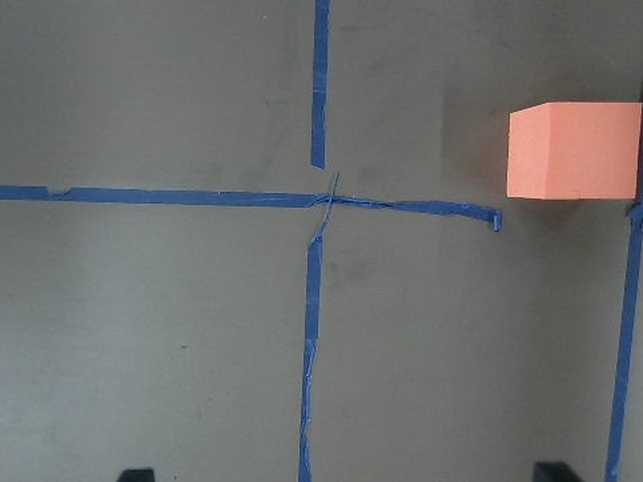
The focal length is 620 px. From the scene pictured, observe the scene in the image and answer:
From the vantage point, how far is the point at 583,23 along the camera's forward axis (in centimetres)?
45.1

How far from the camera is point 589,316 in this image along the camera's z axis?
1.551 feet

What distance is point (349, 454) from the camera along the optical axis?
1.531ft

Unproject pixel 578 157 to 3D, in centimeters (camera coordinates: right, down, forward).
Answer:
(16.2, -5.2, 39.8)

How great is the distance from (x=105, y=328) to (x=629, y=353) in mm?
393

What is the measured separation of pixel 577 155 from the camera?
0.40 meters

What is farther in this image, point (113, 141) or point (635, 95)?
point (635, 95)

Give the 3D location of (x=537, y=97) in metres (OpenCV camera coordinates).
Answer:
(0.154, -0.103, 0.454)

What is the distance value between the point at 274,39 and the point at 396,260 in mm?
179

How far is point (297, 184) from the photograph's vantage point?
1.456ft

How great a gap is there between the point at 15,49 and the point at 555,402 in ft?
1.54

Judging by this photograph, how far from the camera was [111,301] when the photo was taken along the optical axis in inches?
17.31

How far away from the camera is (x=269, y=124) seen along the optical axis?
17.24 inches

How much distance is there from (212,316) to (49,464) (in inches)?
6.51

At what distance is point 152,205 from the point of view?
1.430ft

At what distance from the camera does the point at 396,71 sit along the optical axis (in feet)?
1.45

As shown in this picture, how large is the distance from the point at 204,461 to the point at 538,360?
263 mm

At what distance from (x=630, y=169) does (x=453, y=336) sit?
0.539 feet

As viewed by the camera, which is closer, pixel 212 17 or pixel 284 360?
pixel 212 17

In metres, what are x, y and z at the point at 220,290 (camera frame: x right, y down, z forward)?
(-0.074, 0.036, 0.446)
